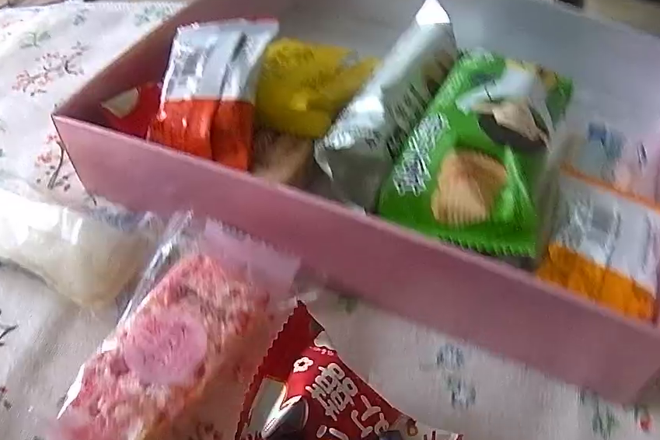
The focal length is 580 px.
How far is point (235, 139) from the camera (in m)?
0.21
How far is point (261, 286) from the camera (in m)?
0.20
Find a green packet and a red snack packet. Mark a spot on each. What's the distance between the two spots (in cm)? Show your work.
Green packet: at (466, 183), depth ≈ 19.5 cm
Red snack packet: at (302, 389), depth ≈ 13.0 cm
Gap across the image ≈ 8.0 cm
Depth gap = 19.5 - 13.0 = 6.5 cm
Distance = √(gap across the image² + depth gap²) = √(8.0² + 6.5²) = 10.3 cm
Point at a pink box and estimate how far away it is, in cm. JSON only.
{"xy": [635, 81], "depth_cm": 27.4}
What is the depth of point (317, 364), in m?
0.13
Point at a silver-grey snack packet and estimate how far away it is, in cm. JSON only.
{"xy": [363, 144], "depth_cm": 20.2}
